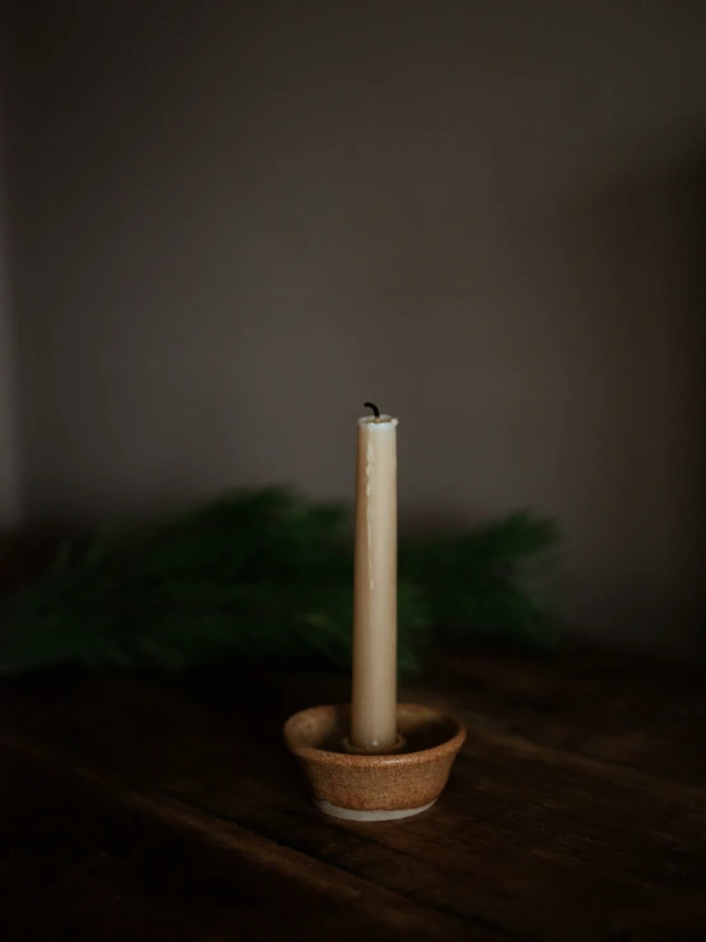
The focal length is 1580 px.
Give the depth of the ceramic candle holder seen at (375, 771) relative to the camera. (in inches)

32.2

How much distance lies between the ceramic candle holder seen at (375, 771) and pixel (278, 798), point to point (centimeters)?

7.7

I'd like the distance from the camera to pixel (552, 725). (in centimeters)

98.4

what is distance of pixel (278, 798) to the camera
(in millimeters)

868

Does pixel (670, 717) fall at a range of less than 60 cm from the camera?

No

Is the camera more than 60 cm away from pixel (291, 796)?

Yes

